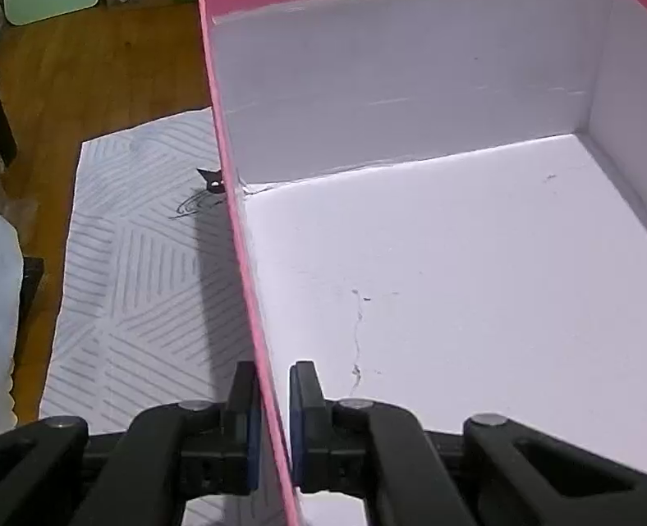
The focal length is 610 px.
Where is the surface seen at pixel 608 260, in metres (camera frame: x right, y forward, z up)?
(0.135, 0.267, 0.000)

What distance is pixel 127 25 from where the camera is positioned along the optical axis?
192.8 centimetres

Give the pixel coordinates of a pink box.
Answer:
(252, 252)

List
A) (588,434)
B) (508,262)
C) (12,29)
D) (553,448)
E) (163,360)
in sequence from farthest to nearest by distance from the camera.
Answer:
1. (12,29)
2. (508,262)
3. (163,360)
4. (588,434)
5. (553,448)

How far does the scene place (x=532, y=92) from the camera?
296 millimetres

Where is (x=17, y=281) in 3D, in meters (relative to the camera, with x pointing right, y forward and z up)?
(-0.569, 1.044, -0.039)

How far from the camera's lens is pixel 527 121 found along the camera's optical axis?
308 millimetres

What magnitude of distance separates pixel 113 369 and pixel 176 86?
1553mm

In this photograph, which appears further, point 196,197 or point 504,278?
point 196,197

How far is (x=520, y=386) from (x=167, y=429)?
177 mm

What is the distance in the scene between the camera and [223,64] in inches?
9.99

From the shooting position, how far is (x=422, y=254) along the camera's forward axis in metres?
0.276

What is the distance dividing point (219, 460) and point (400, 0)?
0.707 ft

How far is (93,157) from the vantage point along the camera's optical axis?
1.069 feet

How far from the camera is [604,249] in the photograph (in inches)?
10.66

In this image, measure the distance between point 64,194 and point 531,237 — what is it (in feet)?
4.405

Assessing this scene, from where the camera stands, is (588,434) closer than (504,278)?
Yes

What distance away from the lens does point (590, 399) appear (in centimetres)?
22.7
